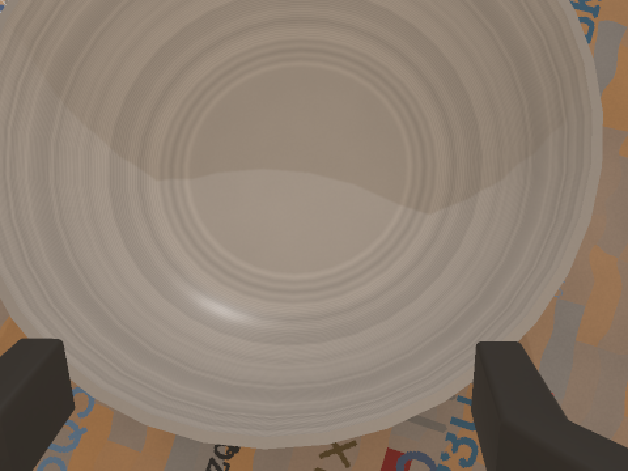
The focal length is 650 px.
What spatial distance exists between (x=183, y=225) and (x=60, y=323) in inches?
2.27

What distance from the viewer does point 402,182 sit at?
0.23 metres

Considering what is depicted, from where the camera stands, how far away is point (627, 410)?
208 millimetres

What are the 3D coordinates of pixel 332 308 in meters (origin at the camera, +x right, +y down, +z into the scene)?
(0.006, 0.024, 0.217)

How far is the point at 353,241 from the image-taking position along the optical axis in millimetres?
225

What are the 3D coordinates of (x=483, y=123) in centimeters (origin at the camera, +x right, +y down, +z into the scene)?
(5.7, -3.8, 21.7)

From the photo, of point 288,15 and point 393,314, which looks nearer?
point 393,314

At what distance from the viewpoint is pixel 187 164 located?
237 millimetres

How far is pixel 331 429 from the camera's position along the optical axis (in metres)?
0.17

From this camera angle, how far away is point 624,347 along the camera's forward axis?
0.21 metres

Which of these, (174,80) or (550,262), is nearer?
(550,262)

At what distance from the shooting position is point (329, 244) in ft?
0.74

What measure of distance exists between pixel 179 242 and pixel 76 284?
0.128 ft

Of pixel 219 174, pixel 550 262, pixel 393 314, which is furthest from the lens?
pixel 219 174

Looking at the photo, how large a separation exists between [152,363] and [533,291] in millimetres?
111

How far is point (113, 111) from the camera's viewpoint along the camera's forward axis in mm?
230
